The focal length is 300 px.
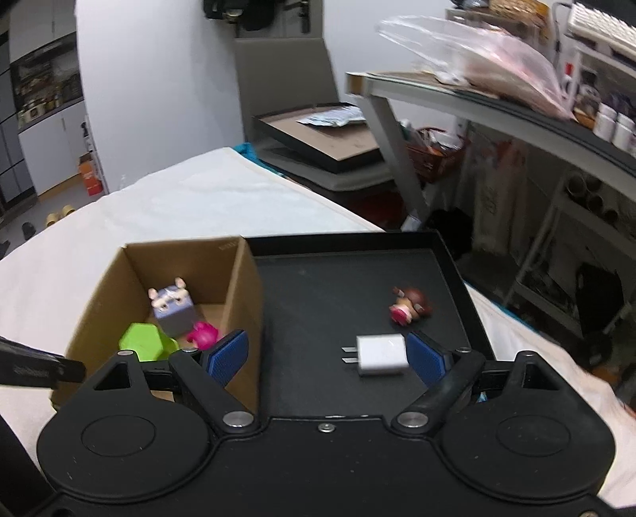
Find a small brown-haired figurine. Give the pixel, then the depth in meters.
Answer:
(410, 306), 0.296 meters

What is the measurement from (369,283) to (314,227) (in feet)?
0.442

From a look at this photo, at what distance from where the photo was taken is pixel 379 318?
0.311 meters

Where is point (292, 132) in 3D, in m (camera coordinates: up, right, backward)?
(0.352, -0.090, -0.739)

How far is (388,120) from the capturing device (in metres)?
0.446

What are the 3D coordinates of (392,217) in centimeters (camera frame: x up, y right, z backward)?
(13.2, 19.0, -83.3)

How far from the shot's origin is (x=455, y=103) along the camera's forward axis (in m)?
0.293

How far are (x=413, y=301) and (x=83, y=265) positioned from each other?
51.7cm

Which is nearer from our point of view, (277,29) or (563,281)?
(563,281)

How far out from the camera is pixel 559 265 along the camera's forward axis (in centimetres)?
56.5

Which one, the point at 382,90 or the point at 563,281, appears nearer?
the point at 382,90

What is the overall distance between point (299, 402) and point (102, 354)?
0.625 feet

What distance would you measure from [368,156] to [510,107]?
0.427 meters

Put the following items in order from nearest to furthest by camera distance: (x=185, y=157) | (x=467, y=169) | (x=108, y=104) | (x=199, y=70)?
1. (x=467, y=169)
2. (x=108, y=104)
3. (x=199, y=70)
4. (x=185, y=157)

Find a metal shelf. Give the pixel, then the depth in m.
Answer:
(496, 107), 0.256 m

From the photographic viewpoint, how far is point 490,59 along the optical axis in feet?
0.863

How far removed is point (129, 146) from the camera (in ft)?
3.923

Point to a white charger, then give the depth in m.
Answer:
(381,354), 0.259 m

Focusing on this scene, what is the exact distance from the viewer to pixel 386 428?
0.180 feet

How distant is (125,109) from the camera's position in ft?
3.555
